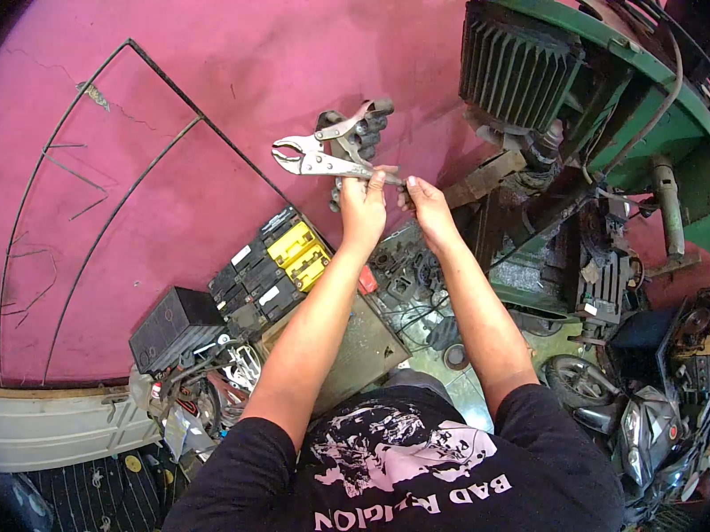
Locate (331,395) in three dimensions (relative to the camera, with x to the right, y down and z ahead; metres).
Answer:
(-0.067, 0.371, 0.719)

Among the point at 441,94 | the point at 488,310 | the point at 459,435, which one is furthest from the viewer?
the point at 441,94

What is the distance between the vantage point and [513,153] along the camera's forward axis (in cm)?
102.4

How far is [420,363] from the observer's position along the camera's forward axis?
1.38 m

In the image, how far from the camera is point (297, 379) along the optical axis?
0.34m

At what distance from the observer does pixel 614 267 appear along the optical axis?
64.5 centimetres

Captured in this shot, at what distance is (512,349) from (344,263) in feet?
0.93

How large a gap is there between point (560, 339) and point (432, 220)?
1.47 metres

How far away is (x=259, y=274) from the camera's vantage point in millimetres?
698

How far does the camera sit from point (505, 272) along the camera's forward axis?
881 millimetres

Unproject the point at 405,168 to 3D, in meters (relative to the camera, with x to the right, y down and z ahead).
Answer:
(0.187, -0.363, 0.964)

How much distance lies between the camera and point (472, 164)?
1.34 metres

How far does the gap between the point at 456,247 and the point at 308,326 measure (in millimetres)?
247

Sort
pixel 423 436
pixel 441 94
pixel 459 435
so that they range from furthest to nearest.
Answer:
1. pixel 441 94
2. pixel 423 436
3. pixel 459 435

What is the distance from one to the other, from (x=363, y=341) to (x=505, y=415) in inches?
18.54

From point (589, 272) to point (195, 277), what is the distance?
1253 millimetres

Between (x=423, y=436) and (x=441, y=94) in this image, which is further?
(x=441, y=94)

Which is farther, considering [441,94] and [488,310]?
[441,94]

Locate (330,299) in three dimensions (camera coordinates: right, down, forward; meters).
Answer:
(-0.034, 0.046, 0.373)

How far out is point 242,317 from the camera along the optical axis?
668 millimetres

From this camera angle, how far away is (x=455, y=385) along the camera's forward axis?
4.232 ft

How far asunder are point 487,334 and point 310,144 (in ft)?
1.23
